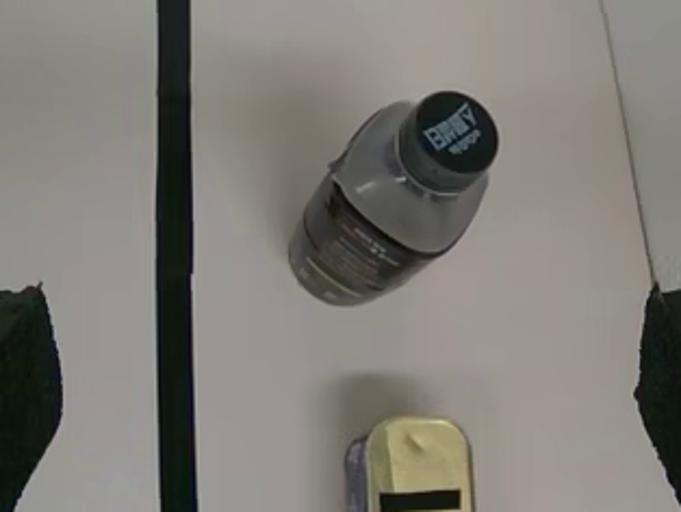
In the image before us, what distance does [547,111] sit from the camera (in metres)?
0.576

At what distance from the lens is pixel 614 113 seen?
593 millimetres

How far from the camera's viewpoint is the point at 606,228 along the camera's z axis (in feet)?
1.837

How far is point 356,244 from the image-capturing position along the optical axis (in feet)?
1.313

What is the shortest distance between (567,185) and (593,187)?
21 millimetres

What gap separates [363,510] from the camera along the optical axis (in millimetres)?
420

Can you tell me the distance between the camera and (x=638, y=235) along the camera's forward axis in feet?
1.856

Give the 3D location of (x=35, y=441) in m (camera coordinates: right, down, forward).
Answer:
(-0.039, 0.024, 0.112)

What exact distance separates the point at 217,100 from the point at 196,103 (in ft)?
0.042

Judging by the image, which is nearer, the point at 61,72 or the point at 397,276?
the point at 397,276

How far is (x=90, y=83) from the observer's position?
487 millimetres

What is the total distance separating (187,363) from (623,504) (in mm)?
270

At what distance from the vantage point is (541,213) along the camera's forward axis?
548 mm

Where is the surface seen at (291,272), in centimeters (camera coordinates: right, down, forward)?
(-2.7, 0.9, 48.6)

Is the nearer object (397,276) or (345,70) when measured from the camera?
(397,276)

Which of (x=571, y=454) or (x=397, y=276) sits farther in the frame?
(x=571, y=454)

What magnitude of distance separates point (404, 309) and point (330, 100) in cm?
13.7
